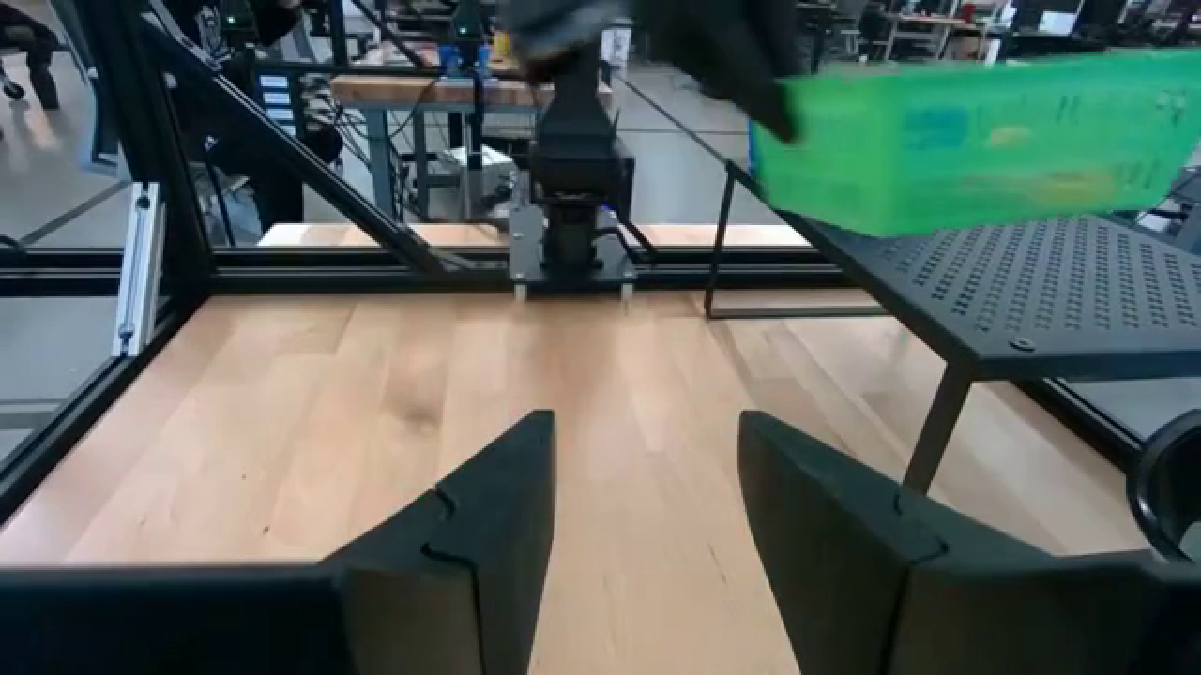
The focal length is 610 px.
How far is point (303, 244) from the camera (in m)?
0.679
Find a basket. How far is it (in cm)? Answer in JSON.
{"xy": [944, 147], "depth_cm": 19.3}
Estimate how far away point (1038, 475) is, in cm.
42.3
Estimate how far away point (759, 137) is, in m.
0.277
